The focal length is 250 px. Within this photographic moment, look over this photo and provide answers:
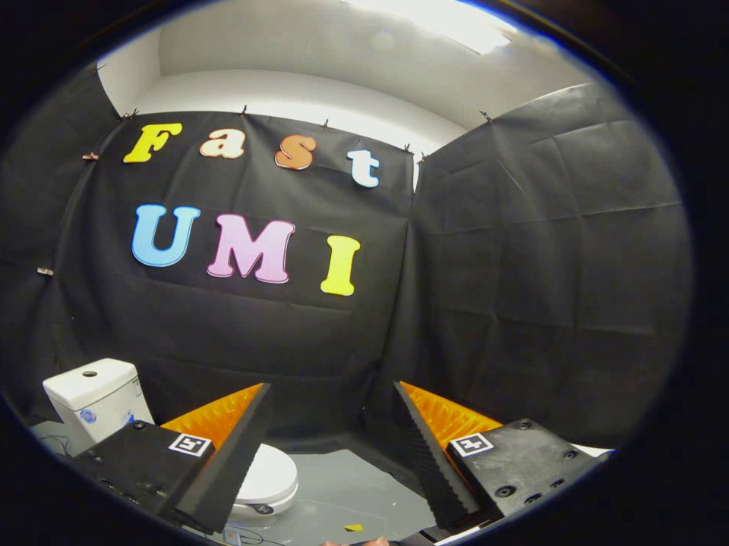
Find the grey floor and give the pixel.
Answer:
[350,478]

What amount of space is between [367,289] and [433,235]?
16.90 inches

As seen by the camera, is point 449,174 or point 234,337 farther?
point 449,174

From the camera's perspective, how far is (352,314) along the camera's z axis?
114.7 centimetres

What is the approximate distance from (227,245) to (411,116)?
212.8 cm

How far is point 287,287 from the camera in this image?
1.030 metres

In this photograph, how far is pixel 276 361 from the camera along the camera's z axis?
0.961 meters

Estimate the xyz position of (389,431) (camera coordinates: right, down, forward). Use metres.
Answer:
(0.158, 0.921, 1.026)

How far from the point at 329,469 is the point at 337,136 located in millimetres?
2065

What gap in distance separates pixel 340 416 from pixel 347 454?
301 mm

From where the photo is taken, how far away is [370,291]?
1.196 meters

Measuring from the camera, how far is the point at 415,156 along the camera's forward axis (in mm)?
1419

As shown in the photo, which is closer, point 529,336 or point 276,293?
point 529,336

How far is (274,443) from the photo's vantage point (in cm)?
90.7

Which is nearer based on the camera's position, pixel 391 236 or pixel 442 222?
pixel 442 222

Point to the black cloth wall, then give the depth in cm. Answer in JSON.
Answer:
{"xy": [528, 265], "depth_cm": 67.5}

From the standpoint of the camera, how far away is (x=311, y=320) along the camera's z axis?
3.468 feet

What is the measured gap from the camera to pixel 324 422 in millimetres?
1047

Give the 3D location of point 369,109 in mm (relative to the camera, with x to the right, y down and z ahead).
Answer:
(95, -1619, 1704)
